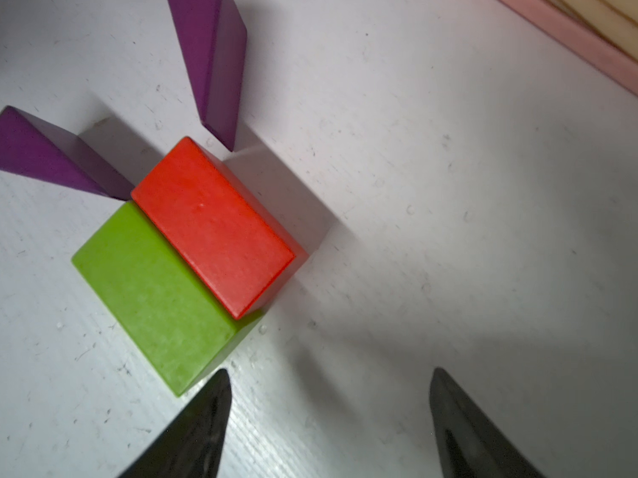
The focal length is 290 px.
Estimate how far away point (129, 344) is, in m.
0.126
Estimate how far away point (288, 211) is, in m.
0.129
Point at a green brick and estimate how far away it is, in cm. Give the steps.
Position in the image: (184, 332)
Opposite edges: (94, 233), (222, 358)
Span in pixels = √((222 − 94)² + (358 − 233)²) = 179 px
True span ≈ 6.2 cm
Distance = focal length × true span / span in pixels = 290 × 6.2 / 179 = 10.0 cm
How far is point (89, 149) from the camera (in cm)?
13.3
